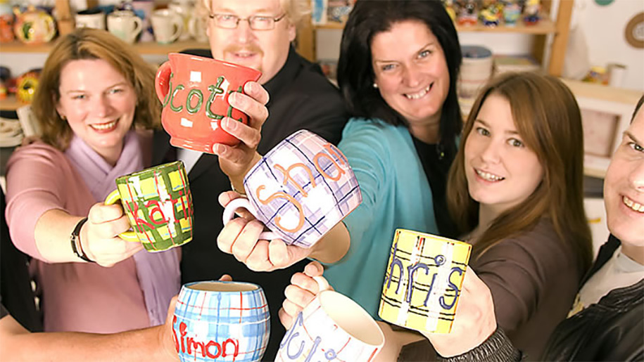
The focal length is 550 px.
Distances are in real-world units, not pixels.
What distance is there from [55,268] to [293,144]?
2.32ft

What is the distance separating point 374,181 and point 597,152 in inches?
59.3

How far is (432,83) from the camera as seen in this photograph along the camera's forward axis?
122 centimetres

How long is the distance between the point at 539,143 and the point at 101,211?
2.56ft

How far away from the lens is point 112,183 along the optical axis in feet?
4.15

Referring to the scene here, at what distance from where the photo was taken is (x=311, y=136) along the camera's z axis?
0.71 meters

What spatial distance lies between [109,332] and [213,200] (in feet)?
1.16

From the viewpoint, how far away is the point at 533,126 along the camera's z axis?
3.39ft

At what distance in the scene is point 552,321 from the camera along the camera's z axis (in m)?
1.00

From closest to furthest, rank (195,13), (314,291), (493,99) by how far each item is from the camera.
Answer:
(314,291) < (493,99) < (195,13)

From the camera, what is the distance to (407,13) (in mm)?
1167

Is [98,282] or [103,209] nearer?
[103,209]

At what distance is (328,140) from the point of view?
3.84 feet

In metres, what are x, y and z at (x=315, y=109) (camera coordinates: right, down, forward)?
(-0.01, -0.16, 1.19)

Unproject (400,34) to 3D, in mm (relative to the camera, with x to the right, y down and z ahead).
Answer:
(167, -314, 1171)

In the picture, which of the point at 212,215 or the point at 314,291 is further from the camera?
the point at 212,215

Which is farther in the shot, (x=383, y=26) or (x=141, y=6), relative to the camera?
(x=141, y=6)

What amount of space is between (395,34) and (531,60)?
1.69 meters

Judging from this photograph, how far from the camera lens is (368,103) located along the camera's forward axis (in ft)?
4.04

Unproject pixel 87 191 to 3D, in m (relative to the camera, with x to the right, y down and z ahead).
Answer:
(-0.52, 0.02, 1.22)

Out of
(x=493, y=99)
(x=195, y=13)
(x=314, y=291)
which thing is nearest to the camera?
(x=314, y=291)

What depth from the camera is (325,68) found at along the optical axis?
8.20 ft

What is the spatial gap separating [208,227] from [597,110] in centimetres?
162
